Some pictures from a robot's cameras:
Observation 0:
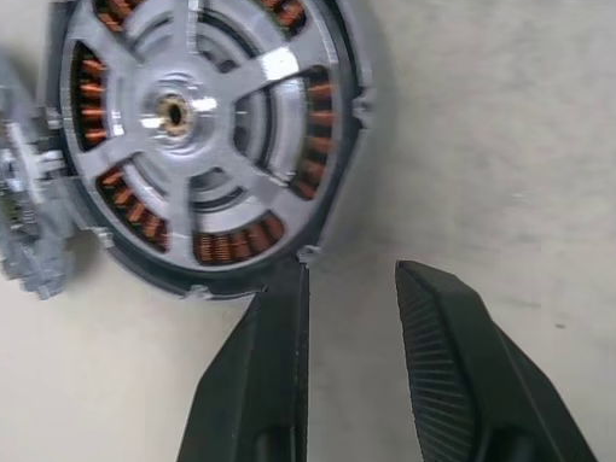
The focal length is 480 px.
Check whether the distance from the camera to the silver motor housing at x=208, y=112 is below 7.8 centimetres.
No.

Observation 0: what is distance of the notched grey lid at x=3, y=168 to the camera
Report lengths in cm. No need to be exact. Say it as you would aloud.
Fifteen centimetres.

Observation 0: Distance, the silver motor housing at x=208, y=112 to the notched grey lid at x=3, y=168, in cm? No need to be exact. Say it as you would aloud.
Nine centimetres.

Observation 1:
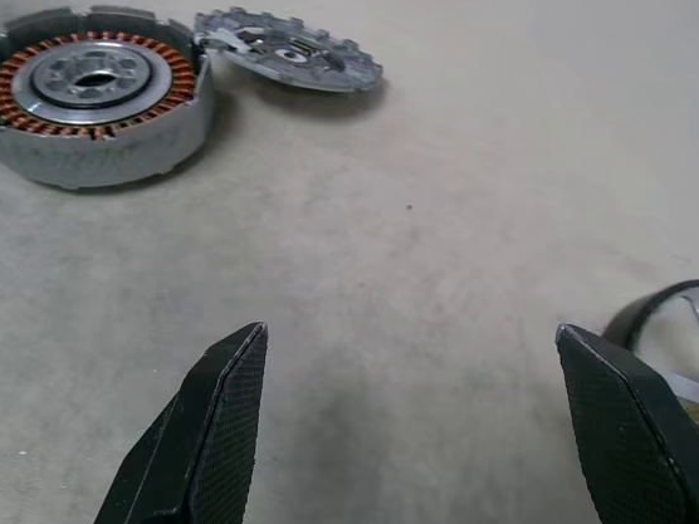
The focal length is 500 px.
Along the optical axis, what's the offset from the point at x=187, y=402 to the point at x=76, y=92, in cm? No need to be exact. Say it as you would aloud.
Ten centimetres.

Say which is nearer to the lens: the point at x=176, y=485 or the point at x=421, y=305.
The point at x=176, y=485.

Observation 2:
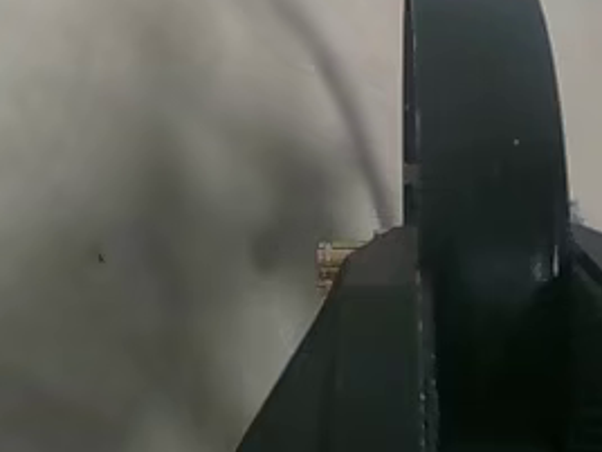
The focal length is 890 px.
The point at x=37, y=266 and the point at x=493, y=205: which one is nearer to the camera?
The point at x=493, y=205.

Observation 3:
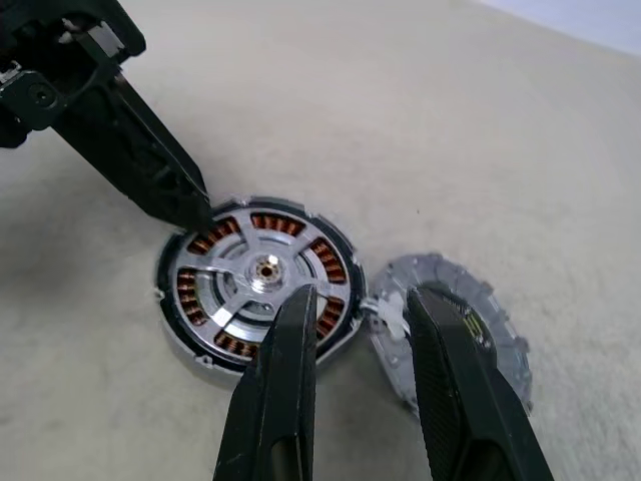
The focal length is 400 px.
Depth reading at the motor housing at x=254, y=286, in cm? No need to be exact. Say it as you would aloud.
Seventeen centimetres.

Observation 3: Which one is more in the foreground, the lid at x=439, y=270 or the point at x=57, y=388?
The point at x=57, y=388.

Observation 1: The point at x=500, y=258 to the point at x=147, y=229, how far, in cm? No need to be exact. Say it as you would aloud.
Thirteen centimetres.

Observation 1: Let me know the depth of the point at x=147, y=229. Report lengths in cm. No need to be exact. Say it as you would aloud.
Seventeen centimetres.

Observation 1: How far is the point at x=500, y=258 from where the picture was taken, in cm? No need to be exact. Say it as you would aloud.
Eighteen centimetres.

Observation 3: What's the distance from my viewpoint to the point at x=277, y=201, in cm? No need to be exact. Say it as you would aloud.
Nineteen centimetres.

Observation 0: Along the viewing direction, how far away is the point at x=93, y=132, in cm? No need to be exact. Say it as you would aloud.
Thirteen centimetres.

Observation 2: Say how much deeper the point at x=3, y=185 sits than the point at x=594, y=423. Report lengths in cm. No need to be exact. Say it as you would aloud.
Three centimetres.

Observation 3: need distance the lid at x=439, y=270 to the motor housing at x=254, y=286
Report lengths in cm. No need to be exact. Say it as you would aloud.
Eight centimetres.

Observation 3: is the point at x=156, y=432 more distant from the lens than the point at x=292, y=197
No.

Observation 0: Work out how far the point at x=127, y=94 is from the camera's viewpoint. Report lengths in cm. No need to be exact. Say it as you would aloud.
Twelve centimetres.

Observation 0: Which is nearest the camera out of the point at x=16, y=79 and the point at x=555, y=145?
The point at x=555, y=145.

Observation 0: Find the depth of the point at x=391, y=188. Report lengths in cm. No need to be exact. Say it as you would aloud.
Twelve centimetres.

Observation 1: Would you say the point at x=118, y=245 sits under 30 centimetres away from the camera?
Yes.

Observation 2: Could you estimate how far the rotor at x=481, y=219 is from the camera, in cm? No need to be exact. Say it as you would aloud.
Eight centimetres.

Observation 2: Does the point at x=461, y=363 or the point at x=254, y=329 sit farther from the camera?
The point at x=254, y=329.

